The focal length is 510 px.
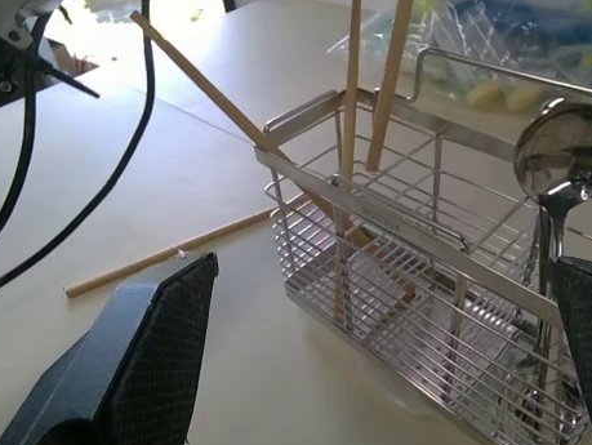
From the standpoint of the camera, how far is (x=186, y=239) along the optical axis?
1.459 feet

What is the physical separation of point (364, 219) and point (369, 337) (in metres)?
0.128

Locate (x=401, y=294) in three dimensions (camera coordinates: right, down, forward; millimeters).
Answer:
(70, 48, 334)

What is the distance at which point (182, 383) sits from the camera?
7.9cm

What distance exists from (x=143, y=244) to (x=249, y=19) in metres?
0.545

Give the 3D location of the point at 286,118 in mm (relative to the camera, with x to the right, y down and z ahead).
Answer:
(-5, -60, 294)

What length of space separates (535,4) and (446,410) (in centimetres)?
49.4

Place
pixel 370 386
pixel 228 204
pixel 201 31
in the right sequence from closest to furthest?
pixel 370 386 < pixel 228 204 < pixel 201 31

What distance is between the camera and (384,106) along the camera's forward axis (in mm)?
260

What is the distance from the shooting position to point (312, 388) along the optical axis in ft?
1.032

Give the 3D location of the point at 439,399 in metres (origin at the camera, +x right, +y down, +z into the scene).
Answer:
(0.084, 0.103, 0.291)

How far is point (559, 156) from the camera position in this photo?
0.221 metres

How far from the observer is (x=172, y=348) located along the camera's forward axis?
75 mm

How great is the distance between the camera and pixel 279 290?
1.256 feet

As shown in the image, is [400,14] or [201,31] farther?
[201,31]

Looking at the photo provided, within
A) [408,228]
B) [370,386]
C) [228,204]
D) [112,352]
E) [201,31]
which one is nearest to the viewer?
[112,352]

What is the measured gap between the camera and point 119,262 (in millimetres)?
431

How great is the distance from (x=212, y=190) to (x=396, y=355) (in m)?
0.256

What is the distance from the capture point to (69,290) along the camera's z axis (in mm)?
402

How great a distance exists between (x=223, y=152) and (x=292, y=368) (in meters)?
0.287

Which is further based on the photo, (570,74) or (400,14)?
(570,74)

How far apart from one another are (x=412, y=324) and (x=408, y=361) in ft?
0.082

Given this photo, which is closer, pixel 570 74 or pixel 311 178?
pixel 311 178
